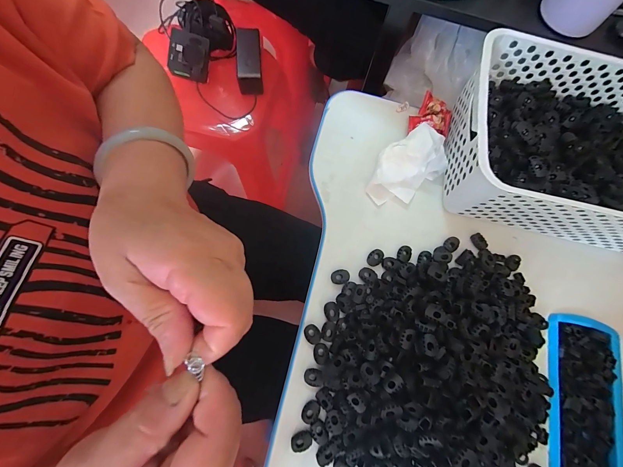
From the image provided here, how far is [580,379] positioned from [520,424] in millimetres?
110

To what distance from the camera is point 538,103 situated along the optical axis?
1.209 ft

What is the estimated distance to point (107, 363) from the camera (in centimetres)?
24.0

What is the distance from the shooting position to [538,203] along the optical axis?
29.9cm

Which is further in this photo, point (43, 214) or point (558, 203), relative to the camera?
point (558, 203)

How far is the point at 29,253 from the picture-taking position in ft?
0.650

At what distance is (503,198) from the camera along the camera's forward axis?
303mm

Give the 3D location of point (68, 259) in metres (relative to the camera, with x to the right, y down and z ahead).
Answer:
(-0.175, 0.019, 0.215)

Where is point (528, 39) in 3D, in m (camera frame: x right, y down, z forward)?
(0.258, -0.230, 0.332)

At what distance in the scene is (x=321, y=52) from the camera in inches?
27.62

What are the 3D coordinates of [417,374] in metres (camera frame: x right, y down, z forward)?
(0.106, 0.138, 0.284)

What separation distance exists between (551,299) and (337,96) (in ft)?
1.302

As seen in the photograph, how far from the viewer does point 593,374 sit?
0.342 metres

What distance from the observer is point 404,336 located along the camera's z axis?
290 mm

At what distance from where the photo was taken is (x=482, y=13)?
353mm

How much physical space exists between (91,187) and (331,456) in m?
0.329

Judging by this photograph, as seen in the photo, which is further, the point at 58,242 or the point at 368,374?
the point at 368,374

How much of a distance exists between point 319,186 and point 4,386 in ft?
1.054

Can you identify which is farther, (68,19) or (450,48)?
(450,48)

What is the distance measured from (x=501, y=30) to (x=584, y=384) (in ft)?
1.419

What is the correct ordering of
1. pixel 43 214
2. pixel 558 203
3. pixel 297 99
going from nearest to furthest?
pixel 43 214, pixel 558 203, pixel 297 99

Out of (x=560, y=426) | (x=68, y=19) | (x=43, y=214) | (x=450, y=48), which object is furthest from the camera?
(x=450, y=48)

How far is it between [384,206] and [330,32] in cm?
49.8
